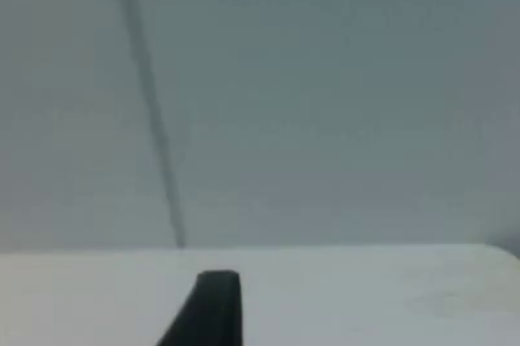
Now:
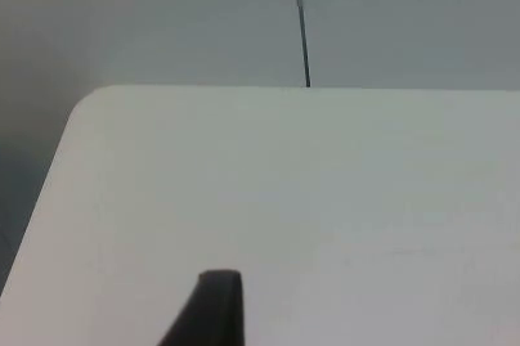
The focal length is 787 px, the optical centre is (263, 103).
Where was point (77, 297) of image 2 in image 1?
out of view
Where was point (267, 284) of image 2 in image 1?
out of view
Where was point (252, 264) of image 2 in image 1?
out of view
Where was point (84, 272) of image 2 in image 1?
out of view
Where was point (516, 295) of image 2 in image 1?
out of view
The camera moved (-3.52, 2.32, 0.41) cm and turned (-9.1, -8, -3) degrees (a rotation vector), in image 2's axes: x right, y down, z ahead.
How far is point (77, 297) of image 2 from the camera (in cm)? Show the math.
Match in image 1: out of view, so can't triangulate
Estimated depth ≈ 58.9 cm
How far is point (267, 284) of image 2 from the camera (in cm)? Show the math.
Match in image 1: out of view, so can't triangulate
Estimated depth ≈ 58.1 cm
